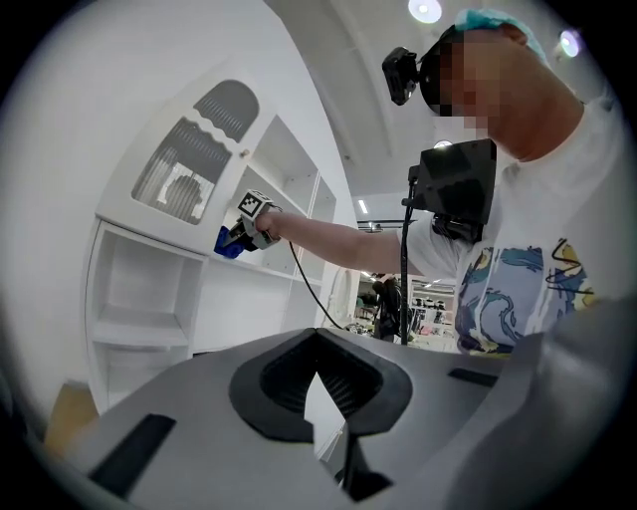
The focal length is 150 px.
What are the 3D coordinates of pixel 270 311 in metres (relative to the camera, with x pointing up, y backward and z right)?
(-0.354, -0.897, -0.290)

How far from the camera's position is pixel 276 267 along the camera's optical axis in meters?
0.752

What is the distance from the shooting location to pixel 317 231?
394mm

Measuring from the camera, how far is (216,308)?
60.4 cm

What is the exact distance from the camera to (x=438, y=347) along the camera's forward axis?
3.302m

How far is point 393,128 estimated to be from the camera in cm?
344.5

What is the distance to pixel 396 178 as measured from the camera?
452.0 cm

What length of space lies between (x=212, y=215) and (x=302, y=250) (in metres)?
0.443

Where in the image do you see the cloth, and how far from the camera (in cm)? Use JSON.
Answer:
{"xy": [232, 251], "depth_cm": 41.7}

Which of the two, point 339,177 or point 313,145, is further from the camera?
point 339,177

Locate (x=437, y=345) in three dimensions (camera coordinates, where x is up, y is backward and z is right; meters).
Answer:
(-2.663, -3.339, 3.587)

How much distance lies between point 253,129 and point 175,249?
1.480 ft

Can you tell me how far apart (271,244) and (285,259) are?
31.0 cm

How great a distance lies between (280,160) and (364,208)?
5.587m

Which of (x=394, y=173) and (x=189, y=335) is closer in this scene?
(x=189, y=335)

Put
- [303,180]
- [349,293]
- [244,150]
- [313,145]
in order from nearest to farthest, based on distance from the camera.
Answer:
[244,150]
[303,180]
[313,145]
[349,293]

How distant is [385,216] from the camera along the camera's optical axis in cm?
548.1

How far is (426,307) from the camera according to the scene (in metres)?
3.472
